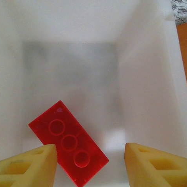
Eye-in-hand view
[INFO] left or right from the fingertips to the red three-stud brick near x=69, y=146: left
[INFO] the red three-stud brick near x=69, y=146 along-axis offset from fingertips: 2 centimeters
